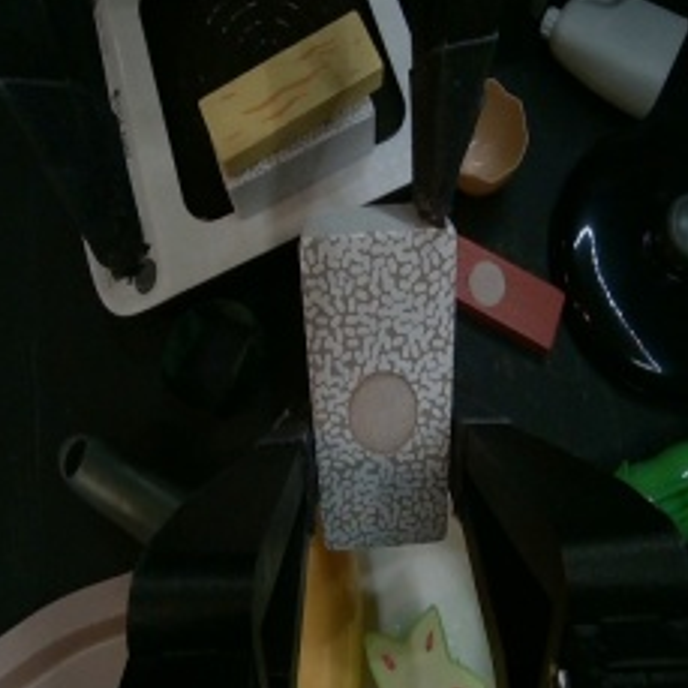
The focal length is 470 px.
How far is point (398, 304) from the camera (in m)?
0.113
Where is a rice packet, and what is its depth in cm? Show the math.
Pixel: (377, 377)
Endpoints: (310, 378), (452, 378)
Size in pixels = 452 - 310 = 142 px
Real size ≈ 3.6 cm
Distance = focal length × real size / size in pixels = 470 × 3.6 / 142 = 11.9 cm
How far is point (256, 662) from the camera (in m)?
0.072
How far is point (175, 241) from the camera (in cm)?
22.0
